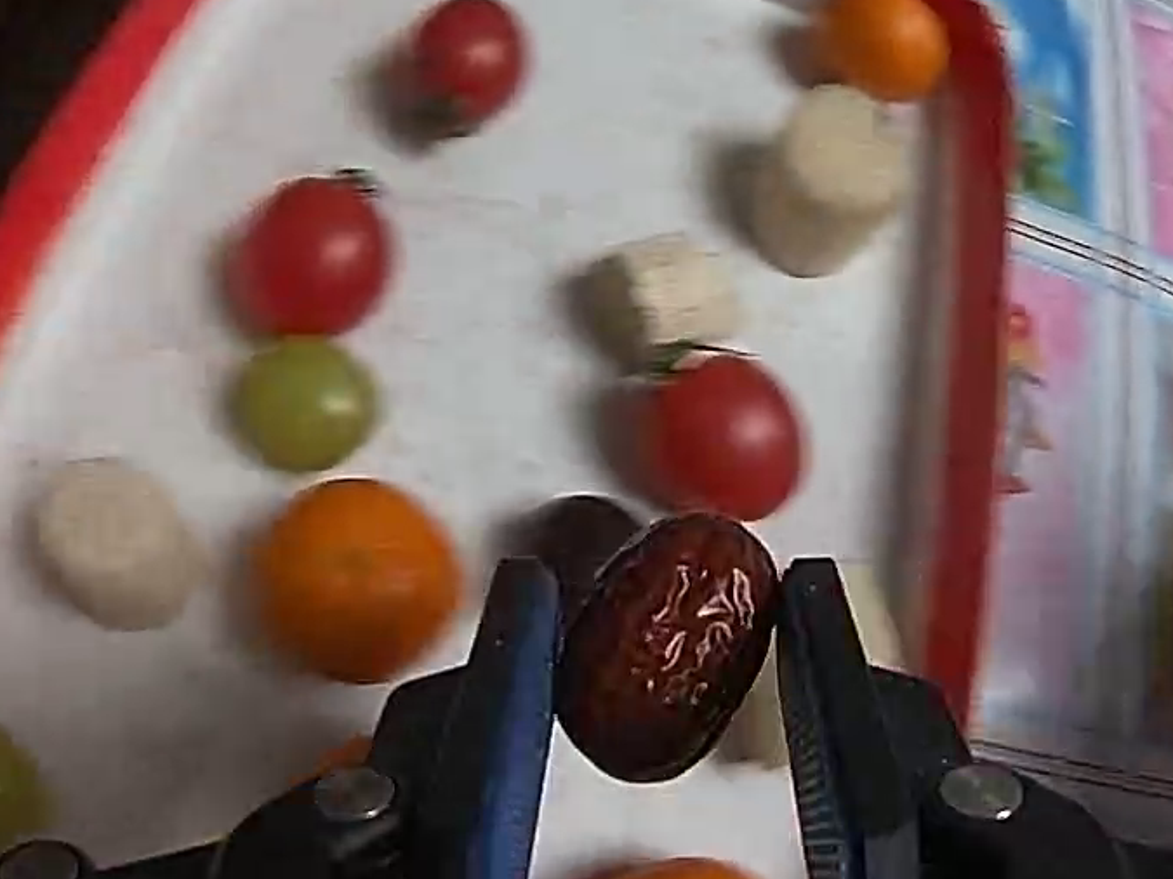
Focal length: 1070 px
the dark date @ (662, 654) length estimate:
33 millimeters
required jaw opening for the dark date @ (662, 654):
21 millimeters
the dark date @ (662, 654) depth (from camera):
116 millimeters
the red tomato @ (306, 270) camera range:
192 millimeters
